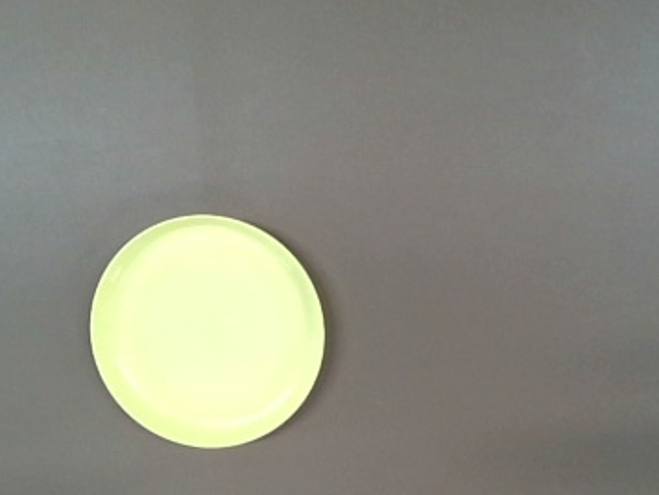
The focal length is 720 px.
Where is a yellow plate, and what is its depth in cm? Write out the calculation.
Pixel: (205, 322)
Endpoints: (91, 330), (323, 330)
Apparent size = 323 - 91 = 232 px
Physical size: about 18.3 cm
Distance = focal length * physical size / apparent size = 720 * 18.3 / 232 = 56.8 cm
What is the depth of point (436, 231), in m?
0.55
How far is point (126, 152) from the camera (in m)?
0.55
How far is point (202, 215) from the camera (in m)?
0.54
